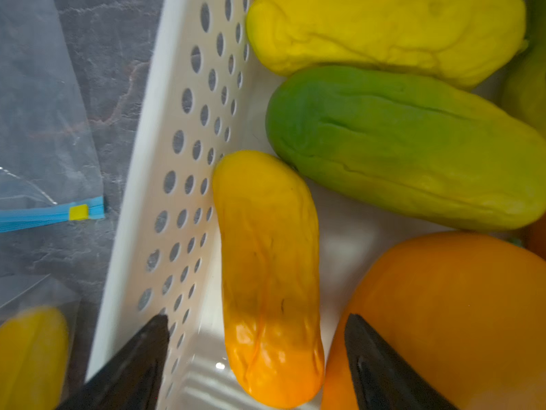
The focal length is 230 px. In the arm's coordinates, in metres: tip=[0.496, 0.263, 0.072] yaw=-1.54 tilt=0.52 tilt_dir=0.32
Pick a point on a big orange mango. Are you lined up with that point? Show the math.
Big orange mango: at (456, 320)
Spot straight below the gripper: (255, 327)
Error right in the image ≈ 0.072 m
Error up in the image ≈ 0.011 m
Image right, in the arm's axes = (cos(yaw), sin(yaw)) = (cos(-1.54), sin(-1.54)) = (0.031, -1.000)
Image up, in the arm's axes = (-sin(yaw), cos(yaw)) = (1.000, 0.031)
Move = error right · image right + error up · image up = 0.072 · (0.031, -1.000) + 0.011 · (1.000, 0.031) = (0.013, -0.072) m
New position = tip + move = (0.496, 0.263) + (0.013, -0.072) = (0.509, 0.191) m
Length of the move = √(0.013² + (-0.072)²) = 0.073 m
Lined up (within 0.02 m)? 0.073 ≥ 0.02, so no
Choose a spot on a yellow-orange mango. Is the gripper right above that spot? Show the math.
Yellow-orange mango: at (267, 265)
Spot straight below the gripper: (255, 327)
Error right in the image ≈ 0.005 m
Error up in the image ≈ 0.024 m
Image right, in the arm's axes = (cos(yaw), sin(yaw)) = (cos(-1.54), sin(-1.54)) = (0.031, -1.000)
Image up, in the arm's axes = (-sin(yaw), cos(yaw)) = (1.000, 0.031)
Move = error right · image right + error up · image up = 0.005 · (0.031, -1.000) + 0.024 · (1.000, 0.031) = (0.024, -0.004) m
New position = tip + move = (0.496, 0.263) + (0.024, -0.004) = (0.520, 0.259) m
Length of the move = √(0.024² + (-0.004)²) = 0.024 m
Lined up (within 0.02 m)? 0.024 ≥ 0.02, so no
